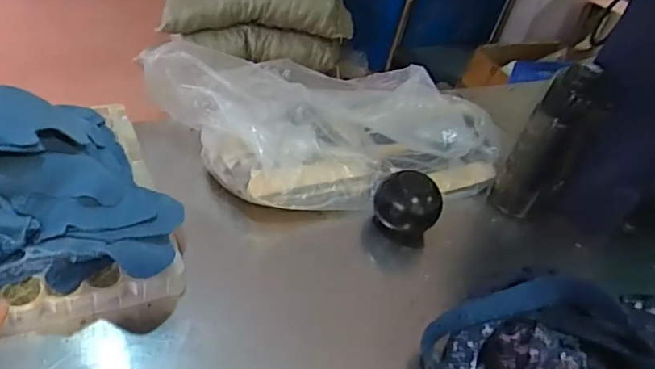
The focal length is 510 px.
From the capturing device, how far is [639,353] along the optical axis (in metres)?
0.53

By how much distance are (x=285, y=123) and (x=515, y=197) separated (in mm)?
344

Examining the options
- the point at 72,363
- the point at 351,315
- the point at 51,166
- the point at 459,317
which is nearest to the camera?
the point at 72,363

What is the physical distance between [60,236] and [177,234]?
0.16 meters

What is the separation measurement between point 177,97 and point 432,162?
0.39 meters

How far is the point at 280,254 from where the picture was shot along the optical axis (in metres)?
0.68

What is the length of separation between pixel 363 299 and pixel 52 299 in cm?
36.7

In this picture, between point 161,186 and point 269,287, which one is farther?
point 161,186

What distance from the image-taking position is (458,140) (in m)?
0.78

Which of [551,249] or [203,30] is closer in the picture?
[551,249]

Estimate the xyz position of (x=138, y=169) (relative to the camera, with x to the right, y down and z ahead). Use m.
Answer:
(-0.254, -0.020, 0.645)

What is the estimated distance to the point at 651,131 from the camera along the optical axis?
74.4 cm

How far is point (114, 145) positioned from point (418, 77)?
50.2cm

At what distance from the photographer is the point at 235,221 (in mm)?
677

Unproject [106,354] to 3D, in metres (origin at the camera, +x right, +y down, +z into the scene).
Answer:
(-0.216, 0.165, 0.460)

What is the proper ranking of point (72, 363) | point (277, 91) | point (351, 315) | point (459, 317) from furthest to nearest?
point (277, 91) → point (351, 315) → point (459, 317) → point (72, 363)

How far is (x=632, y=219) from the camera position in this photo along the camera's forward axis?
83.2 centimetres

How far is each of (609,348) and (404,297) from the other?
7.77 inches

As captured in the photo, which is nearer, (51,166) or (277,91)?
(51,166)

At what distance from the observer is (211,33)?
2605mm

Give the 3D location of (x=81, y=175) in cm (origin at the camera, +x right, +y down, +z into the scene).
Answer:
(-26.7, -1.0, 51.1)

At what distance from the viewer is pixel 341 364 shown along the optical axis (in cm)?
53.7

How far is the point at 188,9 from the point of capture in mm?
2424
